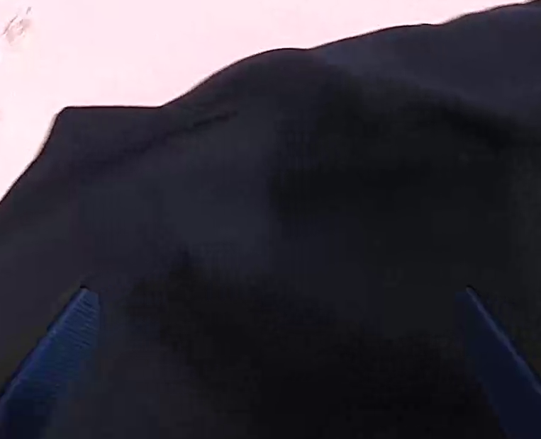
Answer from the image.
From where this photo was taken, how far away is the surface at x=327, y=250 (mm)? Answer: It's 153 mm away.
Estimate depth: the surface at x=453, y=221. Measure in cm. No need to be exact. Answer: It's roughly 14 cm from the lens.
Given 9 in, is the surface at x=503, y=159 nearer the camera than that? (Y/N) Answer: Y
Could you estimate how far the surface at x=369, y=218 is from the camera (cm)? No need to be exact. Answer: Maybe 15 cm.
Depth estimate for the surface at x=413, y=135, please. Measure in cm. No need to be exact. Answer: Approximately 15 cm.
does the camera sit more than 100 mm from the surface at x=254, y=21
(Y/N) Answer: Y
